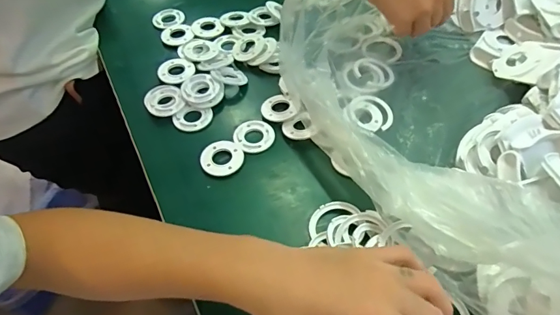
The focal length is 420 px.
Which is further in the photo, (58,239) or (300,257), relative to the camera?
(58,239)

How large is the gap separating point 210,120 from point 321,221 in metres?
0.176

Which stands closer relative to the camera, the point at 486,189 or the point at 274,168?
the point at 486,189

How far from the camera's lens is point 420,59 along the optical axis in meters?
0.537

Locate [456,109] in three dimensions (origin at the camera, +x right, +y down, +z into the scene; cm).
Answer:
(20.3, -5.6, 48.2)

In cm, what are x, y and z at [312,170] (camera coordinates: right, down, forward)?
(3.4, 1.3, 44.4)

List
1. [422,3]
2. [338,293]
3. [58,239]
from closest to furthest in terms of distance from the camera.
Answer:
[338,293], [58,239], [422,3]

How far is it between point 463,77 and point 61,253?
46.6 cm

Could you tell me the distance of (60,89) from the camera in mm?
551

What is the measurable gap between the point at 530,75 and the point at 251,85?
32.0cm

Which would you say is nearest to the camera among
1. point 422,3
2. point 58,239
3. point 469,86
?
point 58,239

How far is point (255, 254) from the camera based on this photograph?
11.50 inches

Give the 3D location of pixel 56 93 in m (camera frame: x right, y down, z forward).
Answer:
(-0.292, -0.084, 0.551)

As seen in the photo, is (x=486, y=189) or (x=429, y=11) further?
(x=429, y=11)

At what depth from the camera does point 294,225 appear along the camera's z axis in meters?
0.405

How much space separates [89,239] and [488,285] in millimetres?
309

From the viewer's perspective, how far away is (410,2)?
43.2 centimetres

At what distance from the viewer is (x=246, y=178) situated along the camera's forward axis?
1.430ft

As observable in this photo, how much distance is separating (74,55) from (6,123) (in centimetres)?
13.8

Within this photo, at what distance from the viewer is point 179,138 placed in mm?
469

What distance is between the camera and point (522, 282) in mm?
325

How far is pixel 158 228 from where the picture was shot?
334 mm

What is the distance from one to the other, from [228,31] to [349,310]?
42.6cm
